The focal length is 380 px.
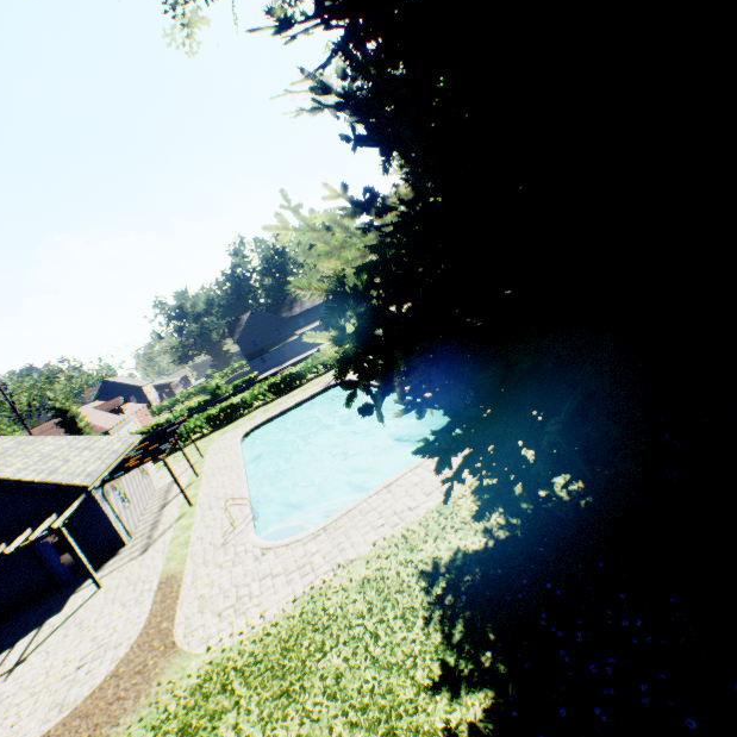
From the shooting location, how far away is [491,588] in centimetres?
758

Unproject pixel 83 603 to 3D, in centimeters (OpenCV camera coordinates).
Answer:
(-1092, 902, 1460)

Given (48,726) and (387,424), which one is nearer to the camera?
(48,726)

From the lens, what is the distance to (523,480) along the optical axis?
516cm

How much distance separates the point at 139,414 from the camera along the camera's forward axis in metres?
67.8

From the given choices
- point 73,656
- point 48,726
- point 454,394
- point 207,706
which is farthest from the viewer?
point 73,656

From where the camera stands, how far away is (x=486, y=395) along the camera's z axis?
24.3 ft

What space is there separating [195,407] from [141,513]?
32.3 metres

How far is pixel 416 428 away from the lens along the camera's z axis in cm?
2253

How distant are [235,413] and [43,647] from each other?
82.5ft

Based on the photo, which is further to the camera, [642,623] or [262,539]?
[262,539]

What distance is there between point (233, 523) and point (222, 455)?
11.9m

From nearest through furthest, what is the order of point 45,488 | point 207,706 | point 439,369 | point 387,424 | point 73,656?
point 439,369 → point 207,706 → point 73,656 → point 45,488 → point 387,424

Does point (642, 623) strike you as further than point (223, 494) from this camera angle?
No

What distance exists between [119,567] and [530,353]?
61.4 feet

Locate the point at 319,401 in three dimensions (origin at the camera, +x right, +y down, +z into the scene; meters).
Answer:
(-4.18, 2.90, 32.49)

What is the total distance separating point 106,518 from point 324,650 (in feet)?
50.2

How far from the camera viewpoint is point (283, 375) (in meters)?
38.8

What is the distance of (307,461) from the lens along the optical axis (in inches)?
1023

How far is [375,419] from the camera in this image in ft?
91.6

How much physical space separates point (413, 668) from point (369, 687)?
2.82 ft

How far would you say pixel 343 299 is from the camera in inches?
196

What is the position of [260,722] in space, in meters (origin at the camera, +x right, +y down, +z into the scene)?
(-2.00, 6.51, 7.05)
